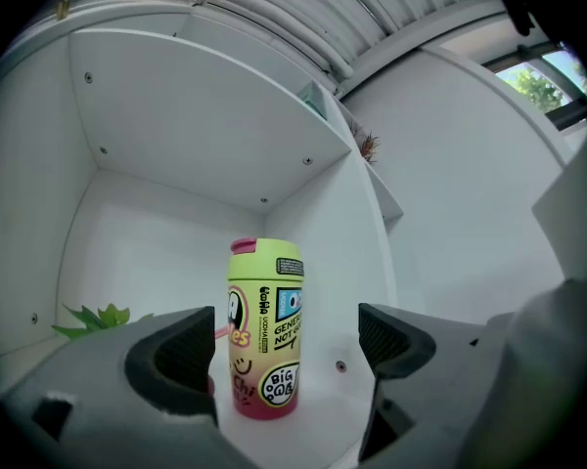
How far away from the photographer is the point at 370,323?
0.276 ft

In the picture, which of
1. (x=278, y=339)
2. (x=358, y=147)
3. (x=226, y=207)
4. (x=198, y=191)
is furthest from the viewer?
(x=358, y=147)

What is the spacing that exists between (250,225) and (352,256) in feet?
0.757

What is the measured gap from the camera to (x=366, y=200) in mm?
161

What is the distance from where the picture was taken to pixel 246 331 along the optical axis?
0.346 feet

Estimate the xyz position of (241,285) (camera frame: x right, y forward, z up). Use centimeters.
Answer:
(-4.5, 12.0, -4.5)

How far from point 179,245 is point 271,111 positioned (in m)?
0.246

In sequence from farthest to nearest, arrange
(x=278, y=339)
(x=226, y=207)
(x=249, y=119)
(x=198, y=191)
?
(x=226, y=207) → (x=198, y=191) → (x=249, y=119) → (x=278, y=339)

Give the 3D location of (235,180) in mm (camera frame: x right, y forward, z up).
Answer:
(-101, 238, 95)

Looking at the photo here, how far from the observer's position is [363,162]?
0.196m

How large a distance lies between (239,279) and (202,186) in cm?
21.5

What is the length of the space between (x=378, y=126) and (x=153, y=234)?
40.97 inches

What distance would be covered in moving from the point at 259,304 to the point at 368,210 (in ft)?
0.485

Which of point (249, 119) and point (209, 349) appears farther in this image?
point (249, 119)

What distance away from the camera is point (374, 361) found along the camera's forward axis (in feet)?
0.242

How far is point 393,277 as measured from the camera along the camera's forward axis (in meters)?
0.143

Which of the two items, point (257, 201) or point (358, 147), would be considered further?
point (358, 147)

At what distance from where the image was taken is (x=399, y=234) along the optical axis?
36.2 centimetres

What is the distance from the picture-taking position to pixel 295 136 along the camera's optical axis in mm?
169

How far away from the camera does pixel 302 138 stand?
17.1 cm

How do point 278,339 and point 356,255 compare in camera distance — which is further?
point 356,255

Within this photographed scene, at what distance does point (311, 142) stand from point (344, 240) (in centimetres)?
13.6

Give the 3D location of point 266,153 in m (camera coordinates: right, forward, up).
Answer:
(-0.038, 0.192, 0.115)
